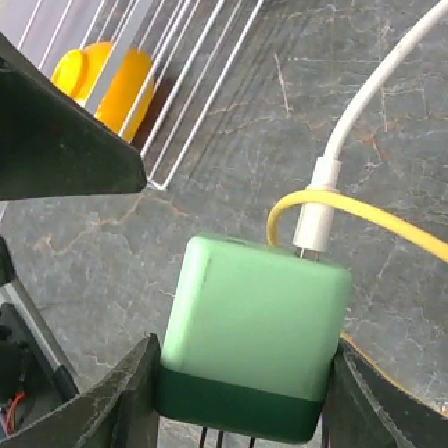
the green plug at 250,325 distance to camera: 12.5cm
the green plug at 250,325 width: 3.9cm
